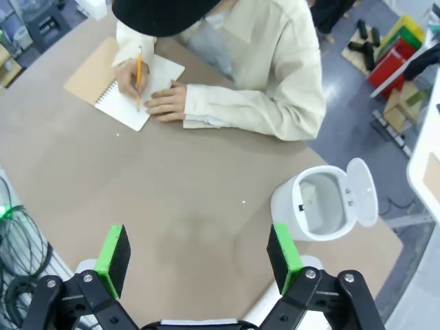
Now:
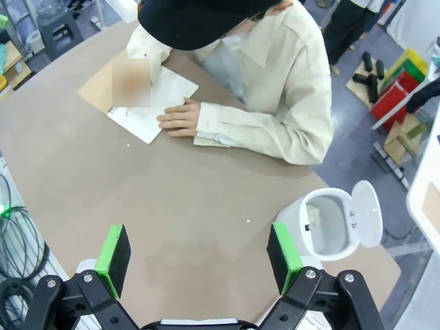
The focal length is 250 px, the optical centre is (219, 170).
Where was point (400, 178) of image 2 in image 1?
[401, 146]
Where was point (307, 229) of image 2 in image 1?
[301, 209]
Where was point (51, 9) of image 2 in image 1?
[35, 4]
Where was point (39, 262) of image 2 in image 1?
[44, 257]
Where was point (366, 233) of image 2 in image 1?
[362, 211]
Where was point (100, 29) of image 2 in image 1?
[86, 17]
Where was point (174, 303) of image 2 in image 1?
[175, 288]
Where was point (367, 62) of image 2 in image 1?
[362, 30]
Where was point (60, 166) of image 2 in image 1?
[54, 162]
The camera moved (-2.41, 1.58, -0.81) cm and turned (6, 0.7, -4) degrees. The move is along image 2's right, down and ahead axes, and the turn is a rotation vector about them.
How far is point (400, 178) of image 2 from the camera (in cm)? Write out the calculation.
Same point in image 1: (401, 146)
Lens distortion: too large to triangulate
Depth ≈ 166.9 cm
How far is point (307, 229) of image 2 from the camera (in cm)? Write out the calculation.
Same point in image 1: (301, 209)
Lens distortion: too large to triangulate
Depth ≈ 40.7 cm
